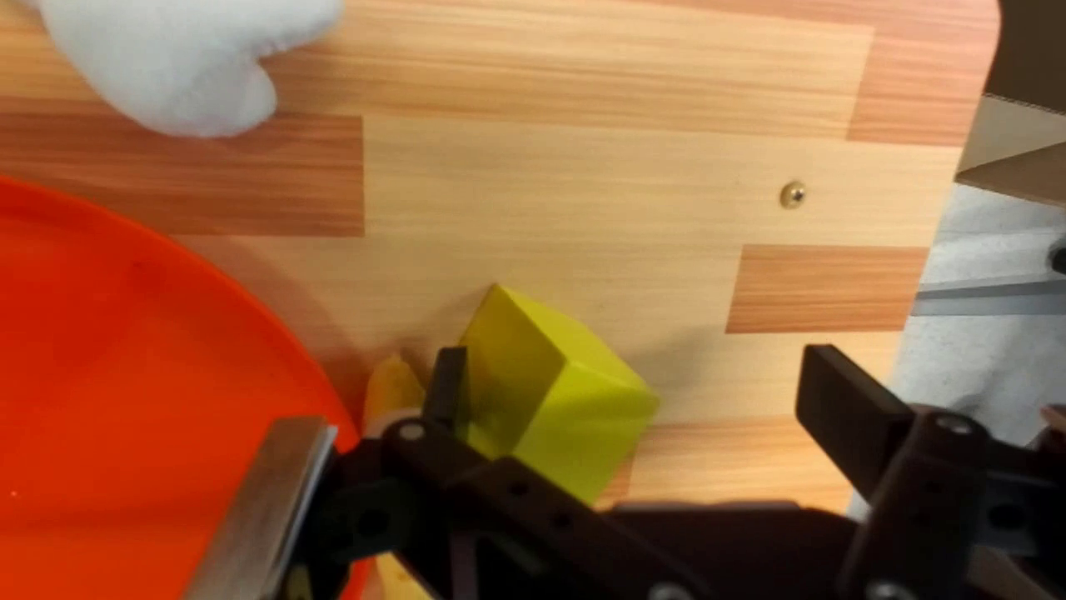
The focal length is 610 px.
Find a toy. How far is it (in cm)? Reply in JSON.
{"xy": [575, 399], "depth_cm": 13.9}
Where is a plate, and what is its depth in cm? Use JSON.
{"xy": [141, 349], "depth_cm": 16.1}
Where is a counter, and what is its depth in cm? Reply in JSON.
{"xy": [549, 182], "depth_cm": 16.7}
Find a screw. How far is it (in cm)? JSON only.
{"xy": [791, 195], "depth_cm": 18.2}
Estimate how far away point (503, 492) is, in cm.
8.9
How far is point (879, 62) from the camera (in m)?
0.172
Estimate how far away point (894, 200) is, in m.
0.189
